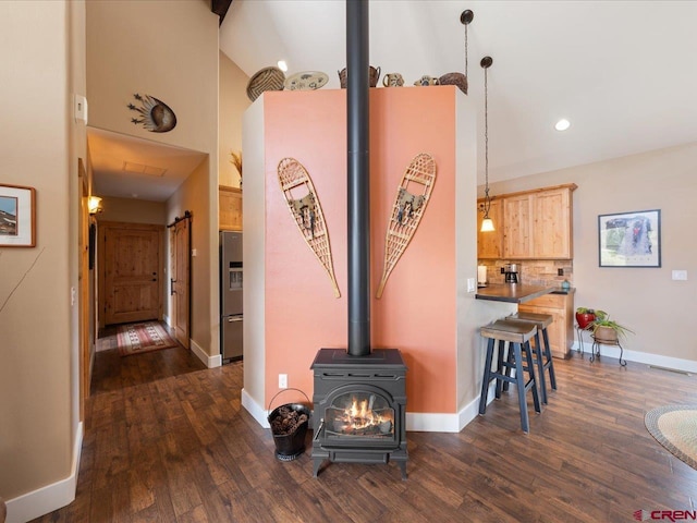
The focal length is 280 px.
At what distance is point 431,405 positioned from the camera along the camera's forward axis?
227cm

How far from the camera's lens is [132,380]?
3.24 meters

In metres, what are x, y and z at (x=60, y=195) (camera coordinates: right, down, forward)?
(-1.62, -0.37, 1.59)

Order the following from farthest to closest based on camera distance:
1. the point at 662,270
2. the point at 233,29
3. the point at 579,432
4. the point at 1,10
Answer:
the point at 233,29 → the point at 662,270 → the point at 579,432 → the point at 1,10

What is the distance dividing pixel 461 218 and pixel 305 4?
3.25 metres

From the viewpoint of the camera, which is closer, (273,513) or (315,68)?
(273,513)

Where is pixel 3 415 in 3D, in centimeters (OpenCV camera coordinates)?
(-177, 79, 145)

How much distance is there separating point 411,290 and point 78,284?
2.57m

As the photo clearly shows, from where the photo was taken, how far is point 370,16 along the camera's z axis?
10.7 feet

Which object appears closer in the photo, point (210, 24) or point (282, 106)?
point (282, 106)

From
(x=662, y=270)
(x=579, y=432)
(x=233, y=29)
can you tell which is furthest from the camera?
(x=233, y=29)

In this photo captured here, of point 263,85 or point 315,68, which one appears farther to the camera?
point 315,68

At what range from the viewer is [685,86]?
287 cm

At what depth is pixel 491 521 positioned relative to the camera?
1.48m

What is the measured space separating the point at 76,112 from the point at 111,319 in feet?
18.2

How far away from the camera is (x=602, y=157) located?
3.86 m

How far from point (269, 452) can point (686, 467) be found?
9.18ft

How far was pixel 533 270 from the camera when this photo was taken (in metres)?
4.54

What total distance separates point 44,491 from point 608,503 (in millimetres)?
3107

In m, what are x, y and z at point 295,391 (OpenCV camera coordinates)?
(-0.43, 1.06, 2.31)

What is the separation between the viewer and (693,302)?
3.30 m

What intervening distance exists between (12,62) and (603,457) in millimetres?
4263

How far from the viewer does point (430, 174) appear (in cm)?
219
